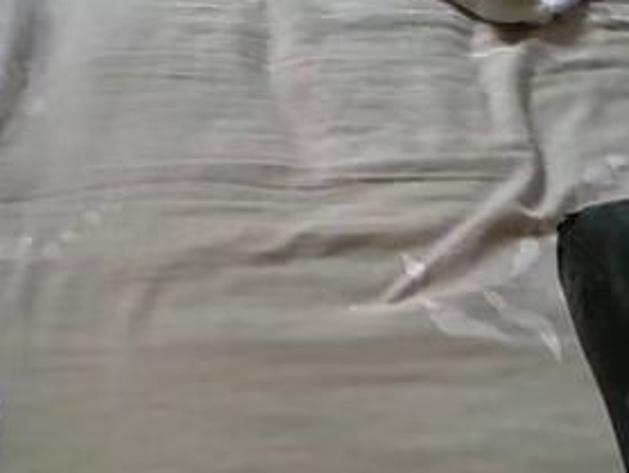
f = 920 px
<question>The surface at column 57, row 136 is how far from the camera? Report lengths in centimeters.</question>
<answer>53.2 centimeters</answer>
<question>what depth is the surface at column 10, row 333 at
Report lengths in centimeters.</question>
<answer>43.4 centimeters</answer>
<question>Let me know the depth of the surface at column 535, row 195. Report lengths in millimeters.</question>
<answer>541 millimeters</answer>
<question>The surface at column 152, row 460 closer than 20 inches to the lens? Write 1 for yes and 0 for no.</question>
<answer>1</answer>
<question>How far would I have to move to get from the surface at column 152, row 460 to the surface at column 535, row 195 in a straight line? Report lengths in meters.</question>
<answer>0.275 meters</answer>
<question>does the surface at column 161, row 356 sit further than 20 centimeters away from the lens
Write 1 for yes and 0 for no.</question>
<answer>1</answer>
